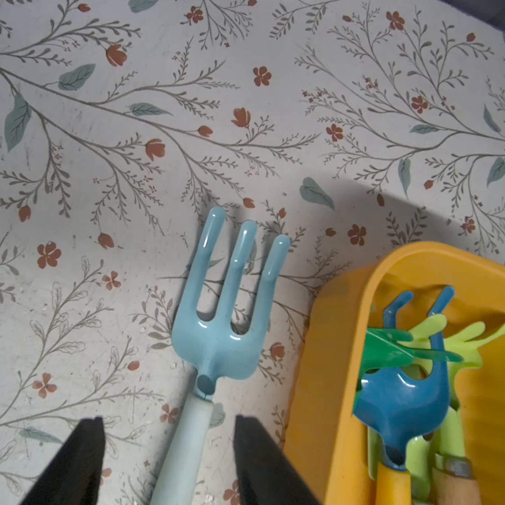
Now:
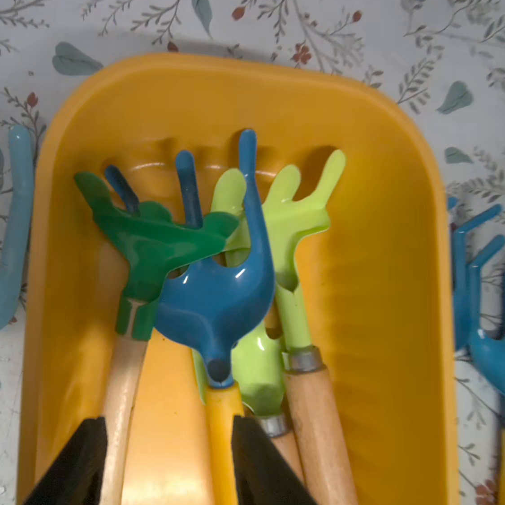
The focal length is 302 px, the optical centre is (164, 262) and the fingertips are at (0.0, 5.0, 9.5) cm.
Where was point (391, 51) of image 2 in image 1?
out of view
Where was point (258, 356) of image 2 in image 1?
[412, 451]
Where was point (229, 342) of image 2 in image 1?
[407, 436]
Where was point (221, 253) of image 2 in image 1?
[406, 366]
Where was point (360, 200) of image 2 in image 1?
out of view
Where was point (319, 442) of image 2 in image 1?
out of view
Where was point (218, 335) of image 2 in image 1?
[395, 428]
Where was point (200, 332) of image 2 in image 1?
[380, 420]
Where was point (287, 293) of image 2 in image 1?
[452, 411]
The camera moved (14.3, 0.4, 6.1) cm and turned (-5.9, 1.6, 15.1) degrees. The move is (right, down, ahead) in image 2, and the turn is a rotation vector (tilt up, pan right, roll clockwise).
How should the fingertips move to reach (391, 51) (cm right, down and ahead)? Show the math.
Same point in image 1: out of view, so can't triangulate
Depth by eye ≈ 20.5 cm
Right of the camera ≈ 15.4 cm
Down from the camera ≈ -13.4 cm
Offset = (right, down, depth) - fingertips = (15.4, -13.4, 20.5) - (0.0, 5.0, 9.5) = (15.4, -18.4, 11.0) cm
Would closing now pinch that exact spot? no
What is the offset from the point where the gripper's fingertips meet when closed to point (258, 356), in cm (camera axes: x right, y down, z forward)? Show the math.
Same point in image 1: (412, 451)
Lens distortion: small
Corrected for the turn = (412, 451) rotated by (5.9, -1.6, -15.1) degrees = (421, 343)
Parallax in x = 421 - 258 = 163 px
Pixels from centre = 421 - 164 = 257 px
Depth = (focal length × move right - pixels from centre × move ahead) / parallax = (302 × 14.3 - 257 × 6.1) / 163 = (4318.6 - 1567.7) / 163 = 2750.9 / 163 = 16.9 cm
Right of the camera ≈ 5.3 cm
Down from the camera ≈ 4.9 cm
Offset = (right, down, depth) - fingertips = (5.3, 4.9, 16.9) - (0.0, 5.0, 9.5) = (5.3, -0.1, 7.4) cm
Would closing now pinch that exact spot? no
